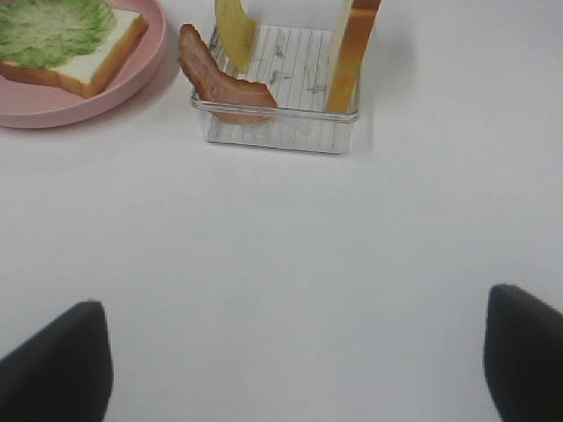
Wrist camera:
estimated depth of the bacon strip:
0.47 m.
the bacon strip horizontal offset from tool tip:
0.05 m left.
